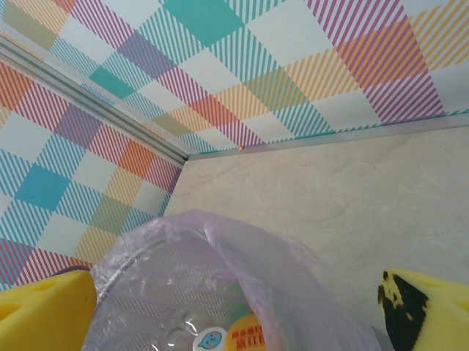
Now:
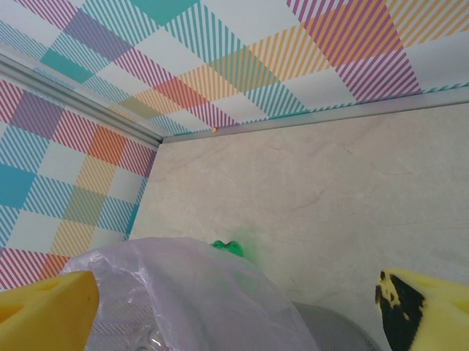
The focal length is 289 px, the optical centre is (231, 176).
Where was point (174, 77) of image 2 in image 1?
[209, 95]
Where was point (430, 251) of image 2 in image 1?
[459, 260]
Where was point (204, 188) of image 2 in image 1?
[228, 201]
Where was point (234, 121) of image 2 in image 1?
[261, 140]
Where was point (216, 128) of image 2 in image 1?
[242, 147]
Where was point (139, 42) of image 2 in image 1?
[183, 61]
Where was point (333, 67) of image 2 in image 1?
[361, 88]
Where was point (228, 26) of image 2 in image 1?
[267, 48]
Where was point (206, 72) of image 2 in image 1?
[240, 91]
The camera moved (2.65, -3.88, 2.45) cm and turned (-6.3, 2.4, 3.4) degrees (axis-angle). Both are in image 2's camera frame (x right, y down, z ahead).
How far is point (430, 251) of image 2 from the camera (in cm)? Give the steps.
Match in image 1: (459, 260)
Lens distortion: small
Corrected for the turn = (459, 260) rotated by (6.3, -2.4, -3.4) degrees = (439, 212)
Parallax in y = 212 - 251 = -39 px
Pixels from centre = 212 - 176 = 36 px
Depth = (focal length * move down - pixels from centre * move ahead) / parallax = (289 * (-3.88) - 36 * 2.45) / (-39) = (-1121.32 - 88.2) / (-39) = -1209.52 / (-39) = 31.0 cm
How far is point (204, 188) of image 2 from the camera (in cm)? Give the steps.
Match in image 1: (228, 201)
Lens distortion: small
Corrected for the turn = (228, 201) rotated by (6.3, -2.4, -3.4) degrees = (216, 170)
Parallax in y = 170 - 188 = -18 px
Pixels from centre = 170 - 176 = -6 px
Depth = (focal length * move down - pixels from centre * move ahead) / parallax = (289 * (-3.88) - (-6) * 2.45) / (-18) = (-1121.32 - (-14.7)) / (-18) = -1106.62 / (-18) = 61.5 cm
